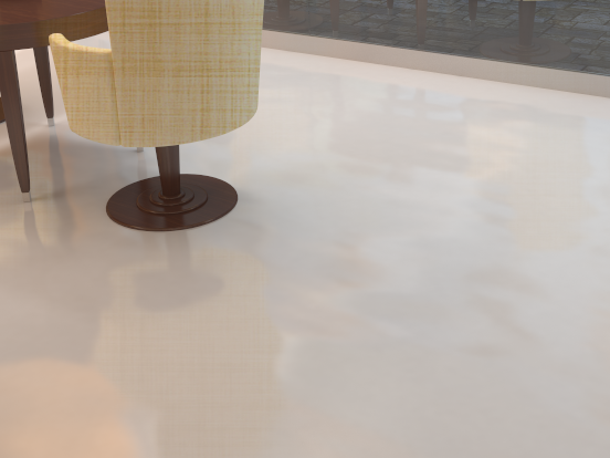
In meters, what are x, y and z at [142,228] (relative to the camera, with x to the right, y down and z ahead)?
(-0.56, 0.00, 3.39)

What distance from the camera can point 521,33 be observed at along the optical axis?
4.54 metres

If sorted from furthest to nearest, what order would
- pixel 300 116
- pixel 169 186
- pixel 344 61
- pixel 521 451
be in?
pixel 344 61
pixel 300 116
pixel 169 186
pixel 521 451

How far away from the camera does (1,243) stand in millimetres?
3345

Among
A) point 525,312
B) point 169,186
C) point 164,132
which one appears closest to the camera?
point 525,312

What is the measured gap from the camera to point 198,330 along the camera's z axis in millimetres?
2819

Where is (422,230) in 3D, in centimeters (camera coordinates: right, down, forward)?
(40, 0, 332)

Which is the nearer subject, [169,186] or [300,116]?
[169,186]

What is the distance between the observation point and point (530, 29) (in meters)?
4.51

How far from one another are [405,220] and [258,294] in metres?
0.68

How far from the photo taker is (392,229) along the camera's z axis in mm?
3337

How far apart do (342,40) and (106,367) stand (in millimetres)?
2860

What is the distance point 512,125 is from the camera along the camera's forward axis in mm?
4169

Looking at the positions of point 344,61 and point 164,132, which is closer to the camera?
point 164,132

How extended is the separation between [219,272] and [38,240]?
2.26 ft

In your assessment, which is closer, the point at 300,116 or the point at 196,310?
the point at 196,310

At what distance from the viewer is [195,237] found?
334cm

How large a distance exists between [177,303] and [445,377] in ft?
2.80

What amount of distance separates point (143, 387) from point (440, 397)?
76 cm

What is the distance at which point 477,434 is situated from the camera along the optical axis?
2.37 metres

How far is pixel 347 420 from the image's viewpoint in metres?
2.43

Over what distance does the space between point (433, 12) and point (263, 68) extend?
0.92 meters

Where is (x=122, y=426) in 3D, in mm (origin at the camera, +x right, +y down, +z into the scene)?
(-447, 480, 2447)
